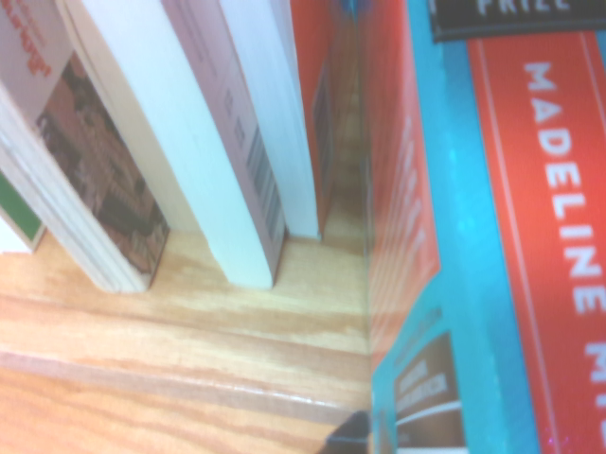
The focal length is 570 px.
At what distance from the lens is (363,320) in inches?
7.92

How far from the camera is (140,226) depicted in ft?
0.649

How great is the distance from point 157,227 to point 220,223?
4.2cm

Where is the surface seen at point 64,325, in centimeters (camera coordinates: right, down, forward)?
(-8.2, 3.4, 19.8)

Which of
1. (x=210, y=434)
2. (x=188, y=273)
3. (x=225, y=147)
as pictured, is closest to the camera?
(x=225, y=147)

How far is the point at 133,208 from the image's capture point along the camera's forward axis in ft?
0.629

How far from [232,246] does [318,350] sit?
0.046 meters

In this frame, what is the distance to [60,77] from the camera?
5.81 inches

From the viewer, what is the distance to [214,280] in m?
0.209

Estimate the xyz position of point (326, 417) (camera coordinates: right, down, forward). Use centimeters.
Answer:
(0.8, 6.3, 19.1)

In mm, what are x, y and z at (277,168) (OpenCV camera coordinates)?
(-8, -19, 188)

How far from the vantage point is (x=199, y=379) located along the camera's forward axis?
0.188 metres

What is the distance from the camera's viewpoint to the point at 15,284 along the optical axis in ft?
0.680

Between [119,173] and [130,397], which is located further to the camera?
[130,397]

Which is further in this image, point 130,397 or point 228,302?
point 130,397

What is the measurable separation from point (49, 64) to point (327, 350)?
4.72 inches

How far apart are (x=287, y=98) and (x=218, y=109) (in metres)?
0.026

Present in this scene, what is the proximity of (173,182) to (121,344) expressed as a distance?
5.8cm

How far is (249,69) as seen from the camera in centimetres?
15.4

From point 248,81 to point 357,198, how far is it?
89 mm

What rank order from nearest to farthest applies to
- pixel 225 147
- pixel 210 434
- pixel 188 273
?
pixel 225 147, pixel 188 273, pixel 210 434

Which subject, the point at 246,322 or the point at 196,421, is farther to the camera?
the point at 196,421

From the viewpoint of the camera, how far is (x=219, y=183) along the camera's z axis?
0.161 m
